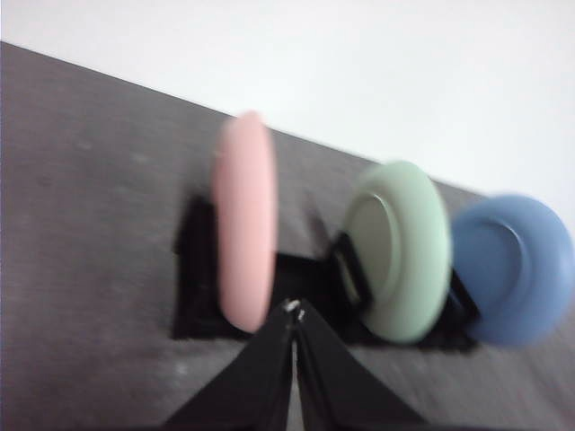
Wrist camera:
Question: Is the rack located at (202, 287) positioned less than 0.5 m from the arm's fingertips? Yes or no?
Answer: Yes.

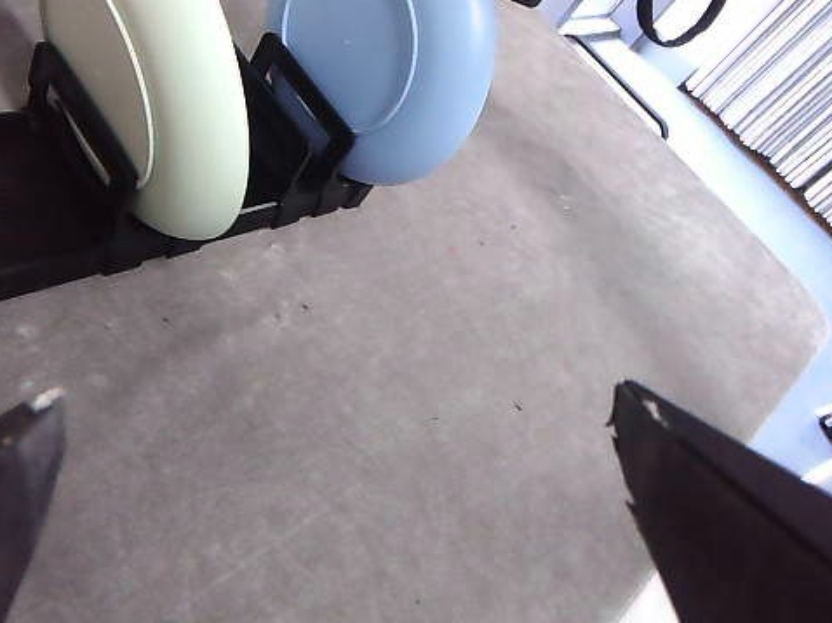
Question: Is the blue plate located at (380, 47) positioned less than 0.7 m from the arm's fingertips? Yes or no?
Answer: Yes.

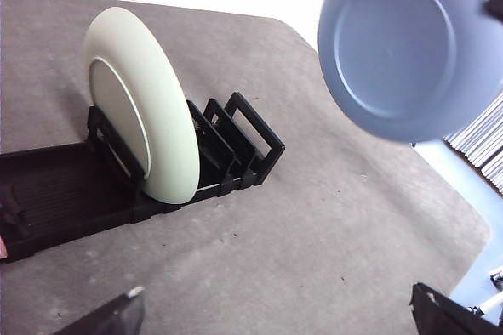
Question: Is the rack located at (128, 188) positioned less than 0.6 m from the arm's fingertips? Yes or no?
Answer: Yes.

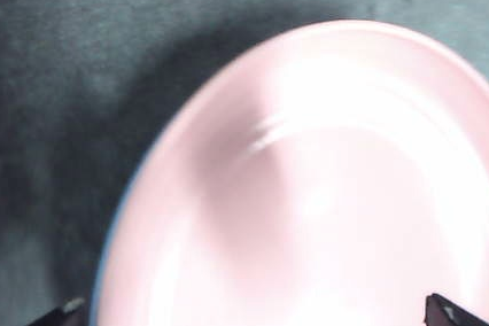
Question: Is the pink plate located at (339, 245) positioned less than 0.051 m from the arm's fingertips? Yes or no?
Answer: No.

